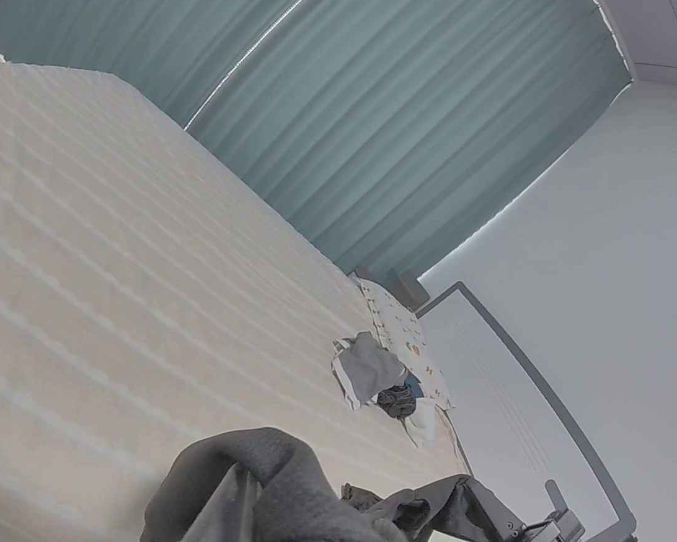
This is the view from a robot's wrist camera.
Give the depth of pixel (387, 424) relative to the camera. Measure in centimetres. Around 85.0 centimetres.
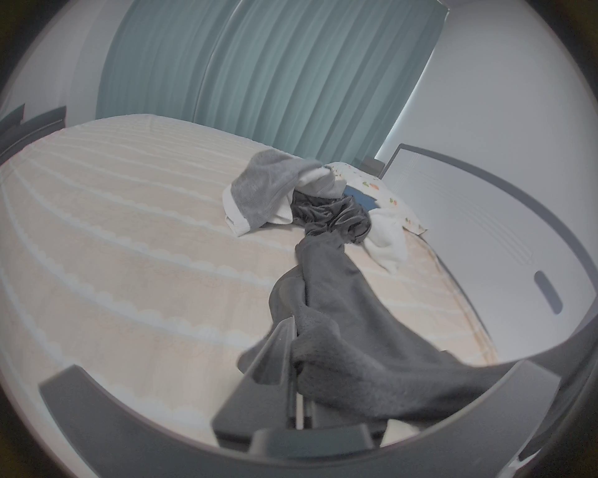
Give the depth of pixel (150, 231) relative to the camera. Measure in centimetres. Around 17.3 centimetres.
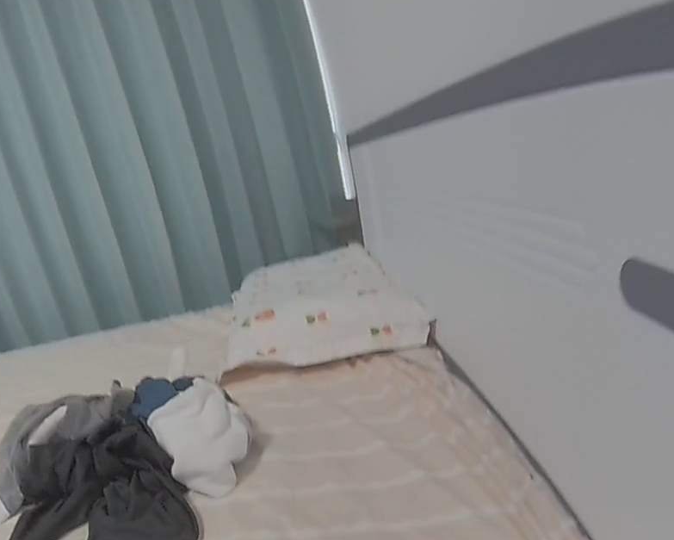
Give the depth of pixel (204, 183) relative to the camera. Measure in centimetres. Around 172.8 centimetres.
